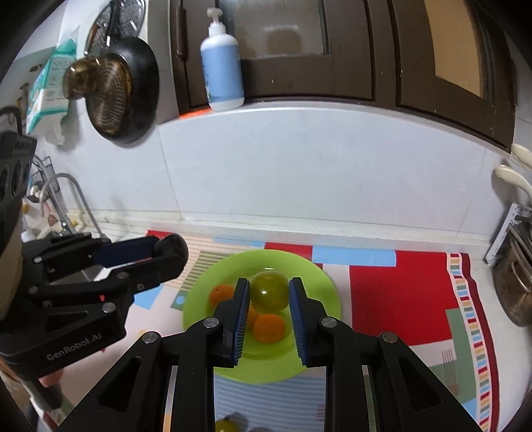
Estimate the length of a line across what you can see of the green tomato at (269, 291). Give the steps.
Actual size ≈ 2.9 cm
Edges: (269, 270), (269, 313)
Size in the image = 313 - 270 = 43 px
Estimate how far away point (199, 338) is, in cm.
6.7
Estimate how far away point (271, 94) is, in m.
0.293
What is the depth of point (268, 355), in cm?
21.7
